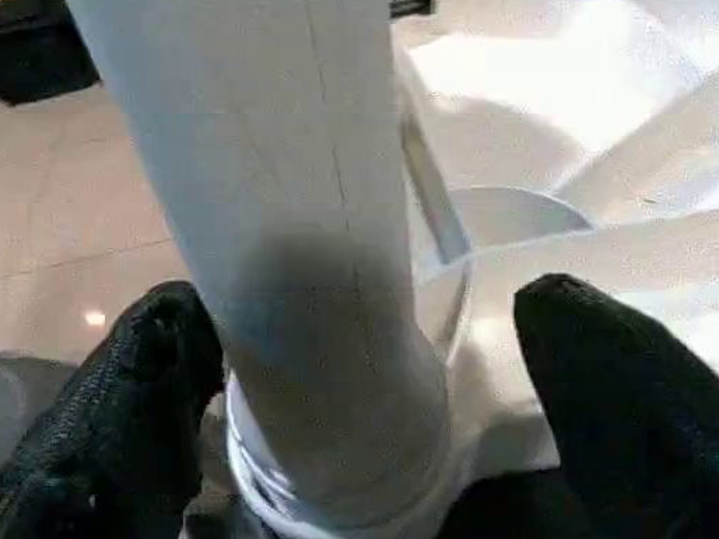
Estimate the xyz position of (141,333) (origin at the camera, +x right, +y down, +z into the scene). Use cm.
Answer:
(-3.0, 0.9, 7.5)

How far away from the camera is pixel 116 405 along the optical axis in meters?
0.07

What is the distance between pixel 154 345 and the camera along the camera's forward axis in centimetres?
7.4

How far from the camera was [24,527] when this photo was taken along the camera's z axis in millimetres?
54

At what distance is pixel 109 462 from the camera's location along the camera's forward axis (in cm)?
6.0

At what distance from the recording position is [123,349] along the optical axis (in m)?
0.07

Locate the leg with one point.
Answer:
(286,191)

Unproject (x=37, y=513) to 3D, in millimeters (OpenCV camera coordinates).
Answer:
(-33, 25, 55)

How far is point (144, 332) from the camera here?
2.96 inches

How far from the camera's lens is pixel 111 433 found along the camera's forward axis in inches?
2.43

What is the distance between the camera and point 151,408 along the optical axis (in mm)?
68
